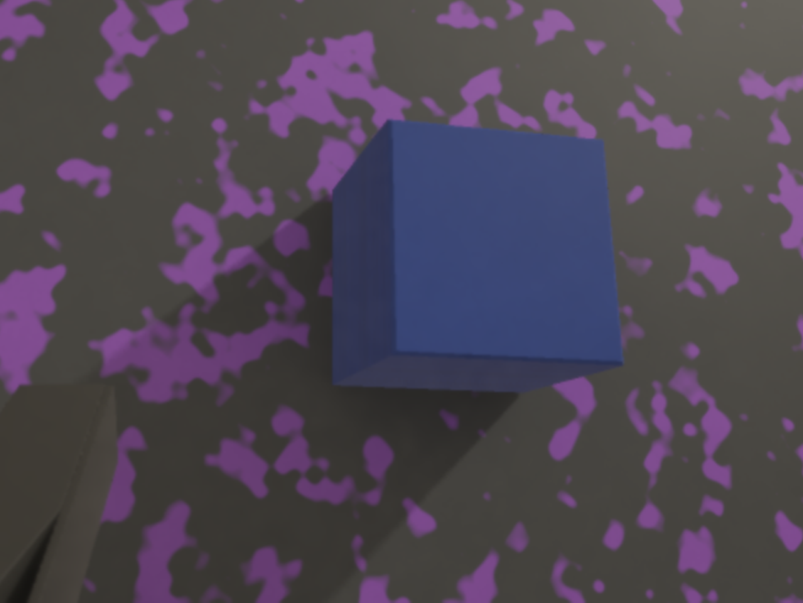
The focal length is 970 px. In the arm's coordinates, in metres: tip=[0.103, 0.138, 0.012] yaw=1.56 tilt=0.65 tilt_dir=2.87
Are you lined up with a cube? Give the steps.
Cube: pixel (473, 260)
Where the gripper would land if lowered vertically: (388, 447)
Offset right in the image ≈ 0.002 m
Offset up in the image ≈ 0.021 m
Image right, in the arm's axes = (cos(yaw), sin(yaw)) = (cos(1.56), sin(1.56)) = (0.011, 1.000)
Image up, in the arm's axes = (-sin(yaw), cos(yaw)) = (-1.000, 0.011)
Move = offset right × image right + offset up × image up = 0.002 × (0.011, 1.000) + 0.021 × (-1.000, 0.011) = (-0.021, 0.002) m
Goal = tip + move = (0.103, 0.138) + (-0.021, 0.002) = (0.082, 0.140) m
Length of the move = √((-0.021)² + 0.002²) = 0.021 m
Lined up (within 0.02 m)? 0.021 ≥ 0.02, so no
